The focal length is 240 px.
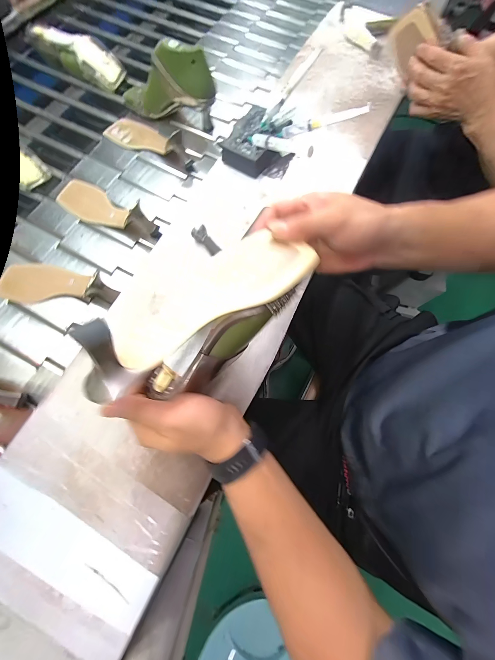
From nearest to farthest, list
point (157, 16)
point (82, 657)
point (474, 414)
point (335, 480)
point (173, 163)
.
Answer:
1. point (474, 414)
2. point (82, 657)
3. point (335, 480)
4. point (173, 163)
5. point (157, 16)

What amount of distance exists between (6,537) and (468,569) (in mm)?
442

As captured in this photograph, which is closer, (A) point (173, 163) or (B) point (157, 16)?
(A) point (173, 163)

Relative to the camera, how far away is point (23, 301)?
1.380ft

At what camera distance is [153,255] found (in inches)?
17.41

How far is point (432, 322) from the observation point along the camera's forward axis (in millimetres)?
441

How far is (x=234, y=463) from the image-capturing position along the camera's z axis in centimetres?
22.6

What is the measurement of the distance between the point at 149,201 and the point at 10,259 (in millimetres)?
274

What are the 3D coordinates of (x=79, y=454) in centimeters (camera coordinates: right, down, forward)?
(-21.2, 15.8, 30.4)

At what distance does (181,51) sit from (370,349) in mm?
665

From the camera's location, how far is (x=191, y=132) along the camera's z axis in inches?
21.98

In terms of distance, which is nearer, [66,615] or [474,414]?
[474,414]

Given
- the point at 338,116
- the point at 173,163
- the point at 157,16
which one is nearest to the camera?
the point at 338,116

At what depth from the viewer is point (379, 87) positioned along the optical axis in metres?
0.53

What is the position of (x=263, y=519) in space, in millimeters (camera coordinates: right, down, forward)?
(14, 174, 222)

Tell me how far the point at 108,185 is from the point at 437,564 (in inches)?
28.19

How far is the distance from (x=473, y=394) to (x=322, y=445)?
310mm

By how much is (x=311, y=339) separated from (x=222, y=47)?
2.714 feet

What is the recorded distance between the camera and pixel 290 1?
728 mm

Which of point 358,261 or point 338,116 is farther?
point 338,116

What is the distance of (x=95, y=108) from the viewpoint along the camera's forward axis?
0.57 meters

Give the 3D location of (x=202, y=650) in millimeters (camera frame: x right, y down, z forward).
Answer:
(-148, 1054, 793)

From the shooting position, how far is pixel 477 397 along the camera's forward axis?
0.21 meters
